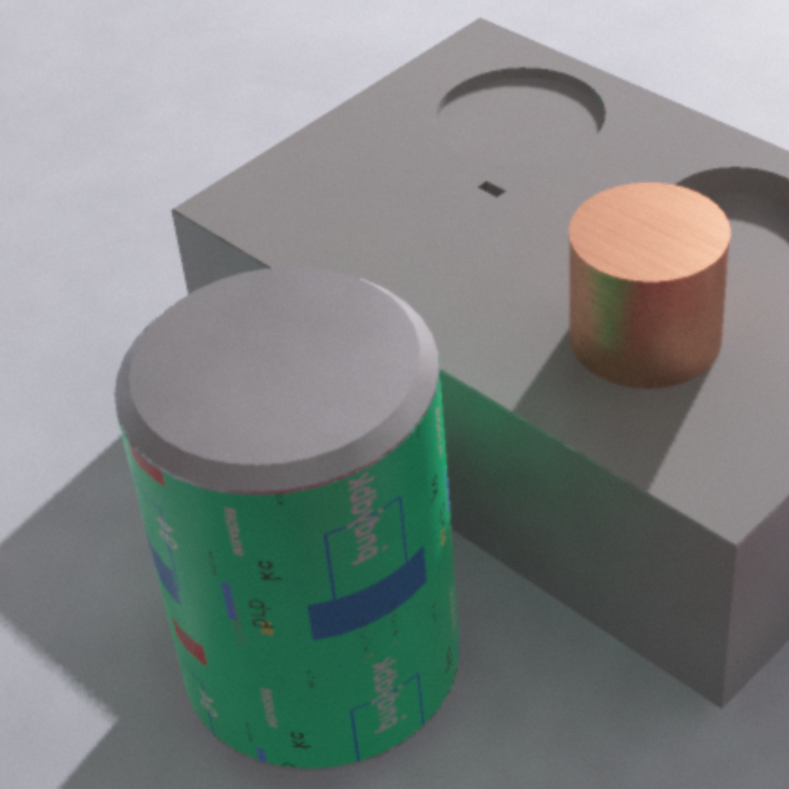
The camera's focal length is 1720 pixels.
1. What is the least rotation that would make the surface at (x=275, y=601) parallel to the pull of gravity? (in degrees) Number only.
0
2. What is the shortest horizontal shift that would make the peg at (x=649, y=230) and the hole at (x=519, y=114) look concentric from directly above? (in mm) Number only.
111
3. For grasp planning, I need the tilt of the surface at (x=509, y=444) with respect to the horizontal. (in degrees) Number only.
90
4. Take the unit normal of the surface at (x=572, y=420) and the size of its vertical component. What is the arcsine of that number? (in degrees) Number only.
90
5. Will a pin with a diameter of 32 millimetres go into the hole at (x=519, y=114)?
yep
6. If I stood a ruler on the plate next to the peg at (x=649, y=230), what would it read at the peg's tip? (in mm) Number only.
36
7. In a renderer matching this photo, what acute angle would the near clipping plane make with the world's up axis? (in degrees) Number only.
43
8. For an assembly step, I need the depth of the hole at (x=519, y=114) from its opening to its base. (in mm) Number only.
4
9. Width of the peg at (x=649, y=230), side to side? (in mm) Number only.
40
